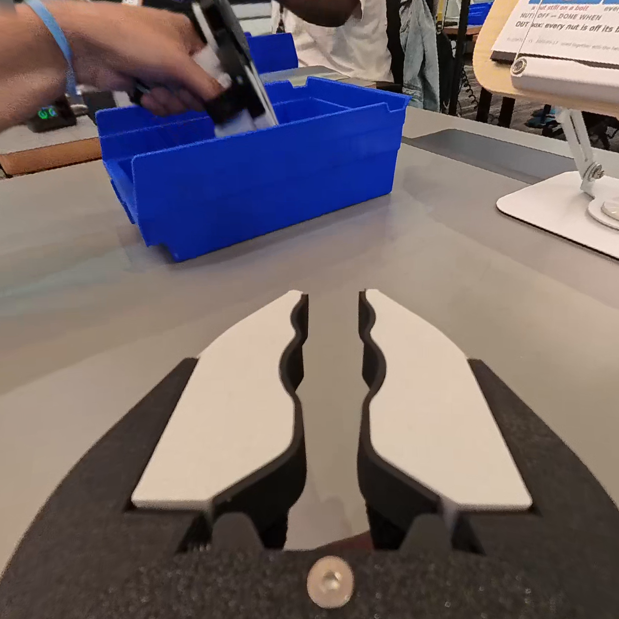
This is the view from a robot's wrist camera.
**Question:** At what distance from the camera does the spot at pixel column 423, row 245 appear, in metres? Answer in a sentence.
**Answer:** The camera is 0.358 m from the spot at pixel column 423, row 245.

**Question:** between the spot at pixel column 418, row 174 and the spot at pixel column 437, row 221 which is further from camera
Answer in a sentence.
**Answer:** The spot at pixel column 418, row 174 is the more distant one.

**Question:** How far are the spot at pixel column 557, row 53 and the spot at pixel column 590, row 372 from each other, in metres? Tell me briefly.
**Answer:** ~0.252 m

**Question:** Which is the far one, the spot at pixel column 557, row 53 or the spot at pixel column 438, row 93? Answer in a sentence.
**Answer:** The spot at pixel column 438, row 93 is further.

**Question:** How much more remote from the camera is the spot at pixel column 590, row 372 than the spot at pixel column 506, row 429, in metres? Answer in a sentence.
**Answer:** I'd say 0.148 m.

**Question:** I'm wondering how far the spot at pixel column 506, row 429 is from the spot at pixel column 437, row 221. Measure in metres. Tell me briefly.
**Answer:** Close to 0.355 m.

